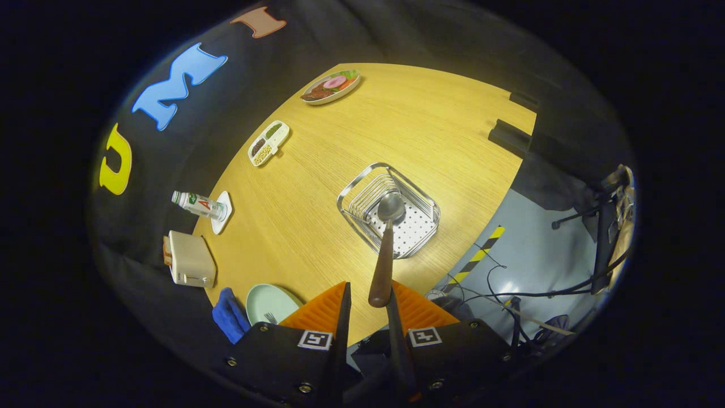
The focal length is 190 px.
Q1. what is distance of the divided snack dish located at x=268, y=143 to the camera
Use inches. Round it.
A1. Around 19 inches.

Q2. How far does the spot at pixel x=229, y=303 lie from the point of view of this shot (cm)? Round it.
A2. The depth is 31 centimetres.

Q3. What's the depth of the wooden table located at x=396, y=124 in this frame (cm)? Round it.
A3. It's about 34 centimetres away.

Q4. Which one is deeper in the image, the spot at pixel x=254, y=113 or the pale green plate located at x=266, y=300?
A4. The spot at pixel x=254, y=113 is the farther one.

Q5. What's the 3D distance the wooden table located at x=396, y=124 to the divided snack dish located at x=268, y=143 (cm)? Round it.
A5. Roughly 40 centimetres.

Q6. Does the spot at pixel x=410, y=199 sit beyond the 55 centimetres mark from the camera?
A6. no

